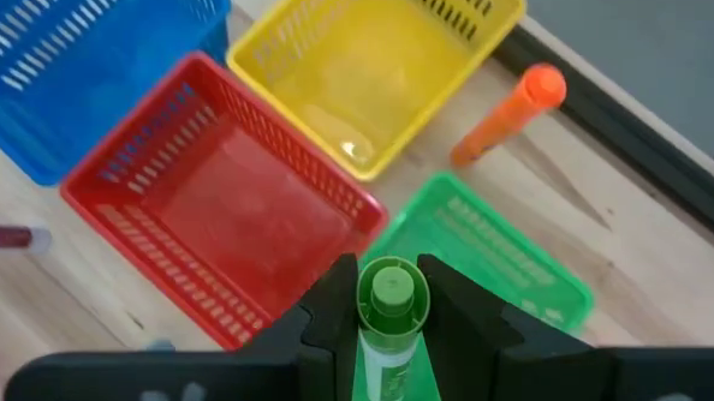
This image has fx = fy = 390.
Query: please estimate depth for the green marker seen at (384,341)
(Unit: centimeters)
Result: 9cm.
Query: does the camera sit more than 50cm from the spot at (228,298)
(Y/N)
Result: N.
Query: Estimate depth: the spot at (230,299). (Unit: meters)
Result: 0.24m.
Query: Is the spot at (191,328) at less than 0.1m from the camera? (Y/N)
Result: N.
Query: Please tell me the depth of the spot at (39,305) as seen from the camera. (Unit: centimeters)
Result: 26cm.
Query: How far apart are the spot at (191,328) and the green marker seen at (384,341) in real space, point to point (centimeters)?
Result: 21cm.
